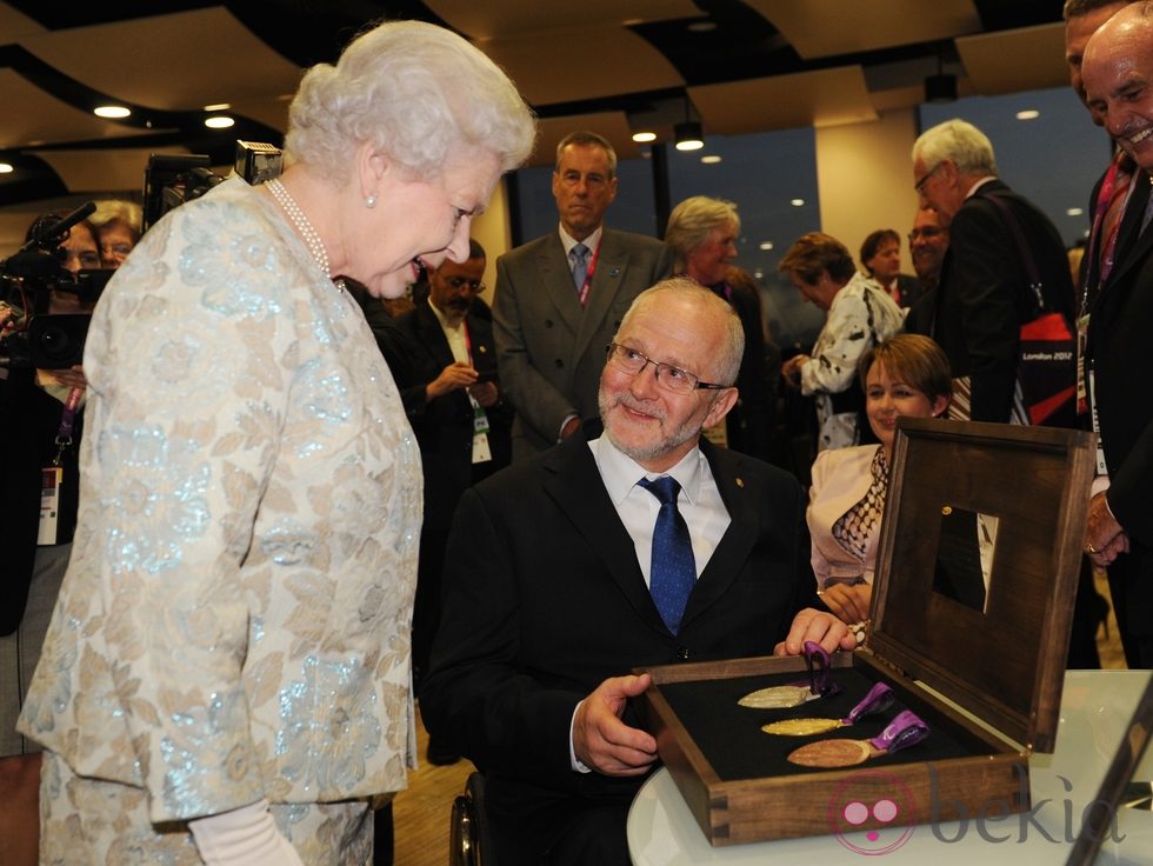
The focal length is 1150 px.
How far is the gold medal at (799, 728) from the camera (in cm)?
135.8
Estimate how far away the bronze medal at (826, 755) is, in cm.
125.3
